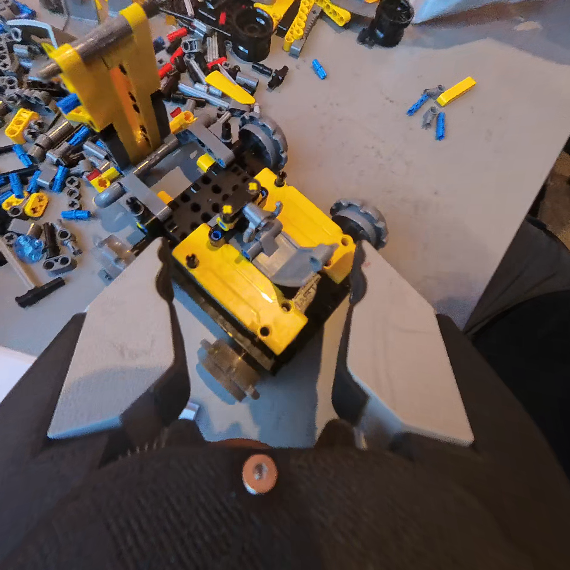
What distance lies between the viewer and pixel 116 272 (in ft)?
0.478

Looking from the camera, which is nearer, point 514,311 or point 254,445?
point 254,445

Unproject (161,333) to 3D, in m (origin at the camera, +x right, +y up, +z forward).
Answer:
(-0.034, -0.013, 0.080)

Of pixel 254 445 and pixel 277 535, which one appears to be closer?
pixel 277 535

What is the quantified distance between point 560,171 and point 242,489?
1.603m

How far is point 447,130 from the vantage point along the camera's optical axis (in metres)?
0.242

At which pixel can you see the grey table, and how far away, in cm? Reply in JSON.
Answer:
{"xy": [407, 180], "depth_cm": 22.5}

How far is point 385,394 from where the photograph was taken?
0.070 meters

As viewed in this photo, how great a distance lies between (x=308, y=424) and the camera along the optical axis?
0.579 feet

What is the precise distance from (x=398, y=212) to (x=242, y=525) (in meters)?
0.211

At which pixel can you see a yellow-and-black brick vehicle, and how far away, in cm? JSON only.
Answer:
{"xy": [242, 280], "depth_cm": 14.1}

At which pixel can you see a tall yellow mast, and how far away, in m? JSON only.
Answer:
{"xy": [123, 92], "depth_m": 0.118}

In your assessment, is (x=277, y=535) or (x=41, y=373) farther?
(x=41, y=373)

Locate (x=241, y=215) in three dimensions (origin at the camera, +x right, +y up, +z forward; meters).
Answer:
(-0.021, 0.033, 0.133)

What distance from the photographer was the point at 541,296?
0.325 metres

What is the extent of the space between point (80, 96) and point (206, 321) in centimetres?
12.1

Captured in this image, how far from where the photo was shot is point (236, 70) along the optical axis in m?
0.210

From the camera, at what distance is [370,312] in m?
0.091

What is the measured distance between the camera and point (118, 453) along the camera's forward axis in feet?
0.197

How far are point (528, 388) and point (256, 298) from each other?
0.243 metres
